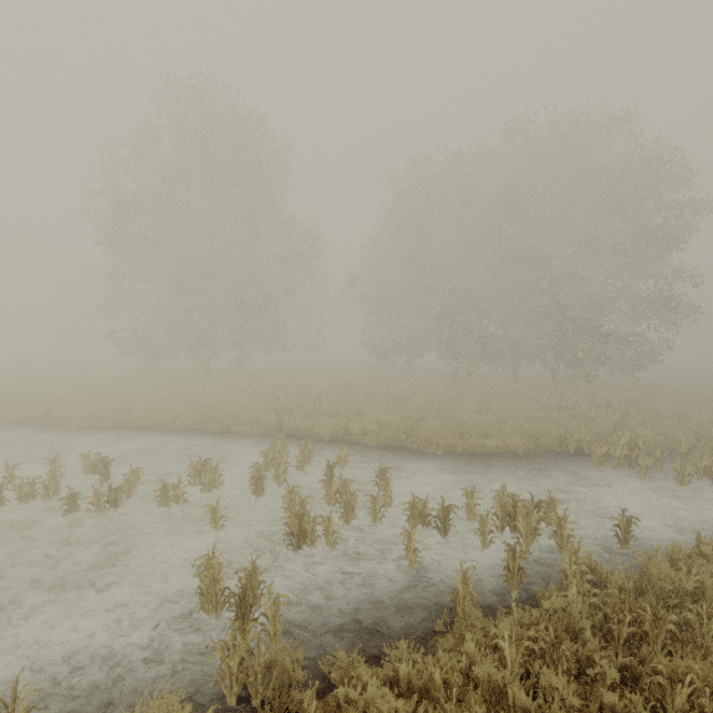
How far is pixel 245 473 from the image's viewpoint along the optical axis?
35.4ft

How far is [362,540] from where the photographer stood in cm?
751

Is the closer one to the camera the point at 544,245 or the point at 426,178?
the point at 544,245

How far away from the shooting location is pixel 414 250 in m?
29.4

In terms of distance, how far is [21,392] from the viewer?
1894cm

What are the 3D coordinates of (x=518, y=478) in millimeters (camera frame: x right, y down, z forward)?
(4371, 3326, 10936)

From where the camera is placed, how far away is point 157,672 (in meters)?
4.33

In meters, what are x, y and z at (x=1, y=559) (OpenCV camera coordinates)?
(-6.19, 3.54, 6.59)

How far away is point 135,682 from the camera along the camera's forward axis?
165 inches

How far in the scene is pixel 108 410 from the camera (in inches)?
641

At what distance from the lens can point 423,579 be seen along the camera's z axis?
628cm

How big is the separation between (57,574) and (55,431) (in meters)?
9.93

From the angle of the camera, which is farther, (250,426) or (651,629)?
(250,426)

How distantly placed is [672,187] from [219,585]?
29.9 metres

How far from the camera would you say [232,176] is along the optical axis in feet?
69.9

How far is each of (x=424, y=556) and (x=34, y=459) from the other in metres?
11.6

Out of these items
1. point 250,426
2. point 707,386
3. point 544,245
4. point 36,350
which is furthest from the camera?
point 36,350

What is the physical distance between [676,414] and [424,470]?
41.4 ft

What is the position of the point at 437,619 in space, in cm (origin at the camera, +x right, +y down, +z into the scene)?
(103, 338, 509)

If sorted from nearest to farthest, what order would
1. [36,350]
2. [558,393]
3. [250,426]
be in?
[250,426], [558,393], [36,350]

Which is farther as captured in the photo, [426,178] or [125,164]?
[426,178]
